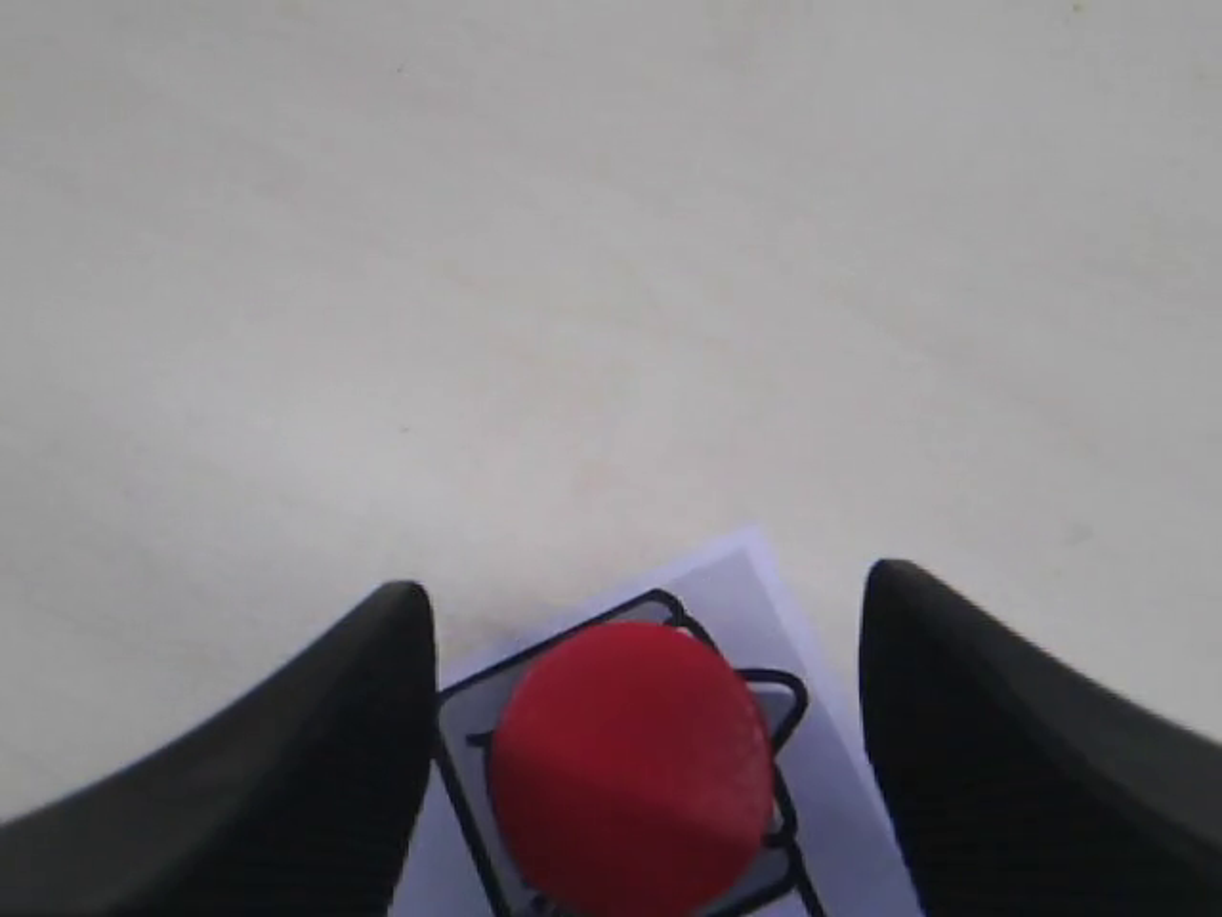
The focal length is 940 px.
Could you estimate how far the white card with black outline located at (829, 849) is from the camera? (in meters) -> 0.160 m
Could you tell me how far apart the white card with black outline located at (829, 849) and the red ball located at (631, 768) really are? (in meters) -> 0.067 m
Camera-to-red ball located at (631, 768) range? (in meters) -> 0.111 m
